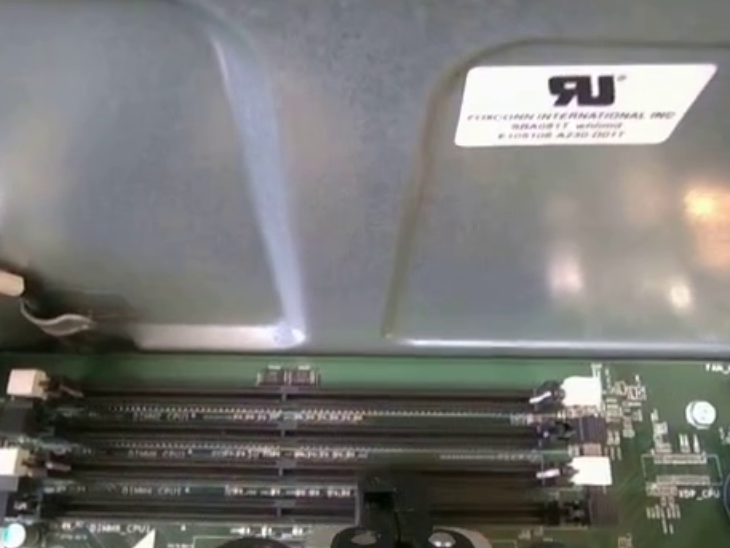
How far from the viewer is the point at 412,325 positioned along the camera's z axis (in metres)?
0.16

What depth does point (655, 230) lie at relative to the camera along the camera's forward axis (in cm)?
11.8

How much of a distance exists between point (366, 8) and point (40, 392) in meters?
0.14

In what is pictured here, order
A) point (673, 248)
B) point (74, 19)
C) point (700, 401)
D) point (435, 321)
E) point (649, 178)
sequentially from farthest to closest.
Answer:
point (700, 401) → point (435, 321) → point (673, 248) → point (649, 178) → point (74, 19)

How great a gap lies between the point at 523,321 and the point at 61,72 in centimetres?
12.0

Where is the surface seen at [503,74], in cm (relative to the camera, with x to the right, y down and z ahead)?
(1.7, -2.4, 7.8)

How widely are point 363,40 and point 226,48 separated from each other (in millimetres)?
17

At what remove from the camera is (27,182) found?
0.11 meters

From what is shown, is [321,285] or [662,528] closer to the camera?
[321,285]

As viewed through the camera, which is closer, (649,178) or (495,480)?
(649,178)

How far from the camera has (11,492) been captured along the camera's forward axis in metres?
0.15

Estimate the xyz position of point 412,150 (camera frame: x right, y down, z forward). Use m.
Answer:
(0.007, -0.018, 0.093)

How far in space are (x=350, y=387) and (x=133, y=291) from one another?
0.07m

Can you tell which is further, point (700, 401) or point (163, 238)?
point (700, 401)

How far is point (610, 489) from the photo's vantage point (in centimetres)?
15.6

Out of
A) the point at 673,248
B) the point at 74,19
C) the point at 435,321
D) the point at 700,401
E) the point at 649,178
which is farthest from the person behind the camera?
the point at 700,401

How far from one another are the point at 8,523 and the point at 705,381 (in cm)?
19.8

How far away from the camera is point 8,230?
0.400ft

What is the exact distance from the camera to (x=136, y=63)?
80mm

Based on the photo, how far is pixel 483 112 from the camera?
8.5 cm

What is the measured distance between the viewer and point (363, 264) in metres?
0.13

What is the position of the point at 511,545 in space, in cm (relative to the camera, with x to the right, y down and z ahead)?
(3.9, 7.2, 16.5)

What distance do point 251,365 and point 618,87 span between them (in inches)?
5.07
